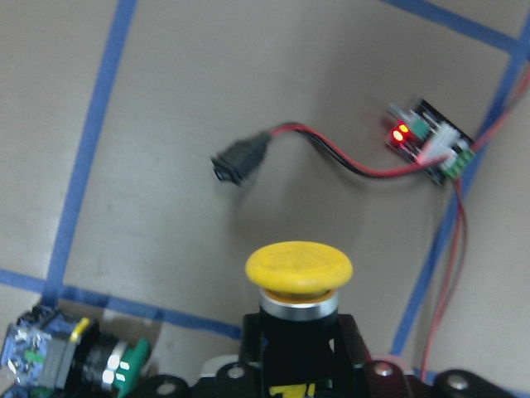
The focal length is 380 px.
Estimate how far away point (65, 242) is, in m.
0.240
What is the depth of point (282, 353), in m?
0.135
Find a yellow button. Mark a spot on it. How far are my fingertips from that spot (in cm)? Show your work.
Where the fingertips would meet: pixel (297, 338), depth ≈ 16.0 cm
Yellow button: pixel (284, 267), depth ≈ 14.0 cm
Forward = object depth - fingertip depth = 14.0 - 16.0 = -2.0 cm
Right of the fingertips ≈ -0.6 cm
Down from the fingertips ≈ -3.3 cm
Distance = √(forward² + right² + down²) = √((-2.0)² + (-0.6)² + (-3.3)²) = 3.9 cm
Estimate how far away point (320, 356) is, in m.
0.136
